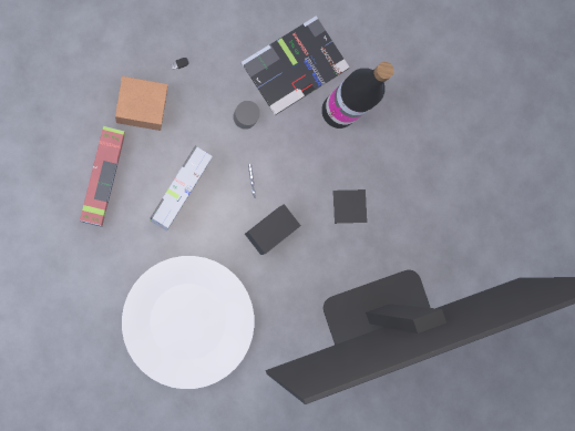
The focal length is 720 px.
point-to-point distance point (104, 206)–the cylinder at pixel (246, 114): 1 ft
Euclidean the bottle at pixel (356, 95)–the block at pixel (273, 229): 1 ft
depth reading for the block at pixel (273, 229): 5 ft
the cylinder at pixel (246, 114) depth (from camera): 5 ft
